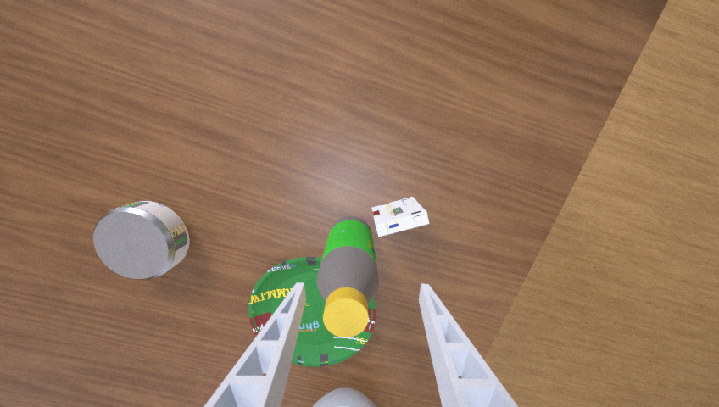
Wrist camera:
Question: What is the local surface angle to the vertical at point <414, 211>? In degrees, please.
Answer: 1

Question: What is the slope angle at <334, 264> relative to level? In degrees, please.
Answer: 66

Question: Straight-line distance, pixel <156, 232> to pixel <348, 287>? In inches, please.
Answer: 8.9

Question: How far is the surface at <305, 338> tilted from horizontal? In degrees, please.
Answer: 0

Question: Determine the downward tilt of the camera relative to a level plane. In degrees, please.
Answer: 76

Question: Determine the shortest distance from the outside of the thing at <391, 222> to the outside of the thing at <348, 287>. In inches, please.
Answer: 0.5

